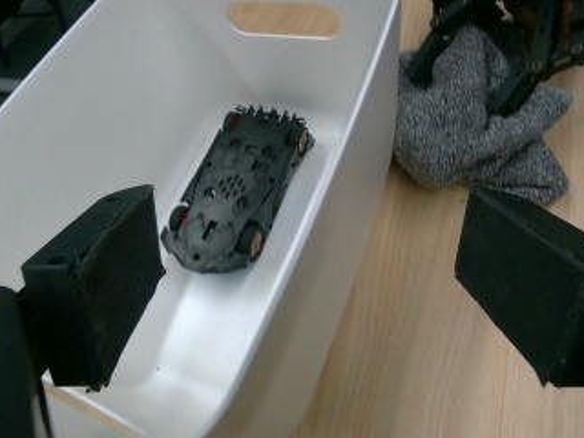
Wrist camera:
Along the viewing direction, how far away is point column 73, row 166? Tell me briefly.

0.245 m from the camera.

Distance between the toy car at pixel column 234, row 190 and point column 552, row 192 please
Tell me briefly.

Looks like 0.210 m.

In this picture, how far from the camera is the toy car at pixel column 234, row 190? Tell me briefly.

Estimated at 0.285 m.

